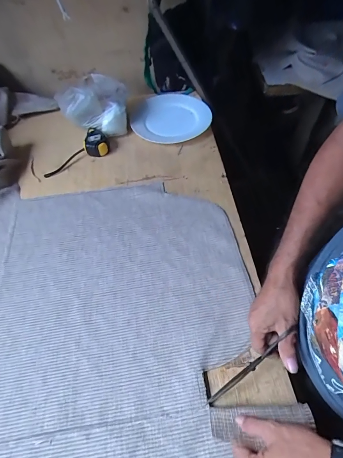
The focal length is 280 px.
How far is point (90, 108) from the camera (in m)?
0.775
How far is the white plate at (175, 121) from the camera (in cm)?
86.6
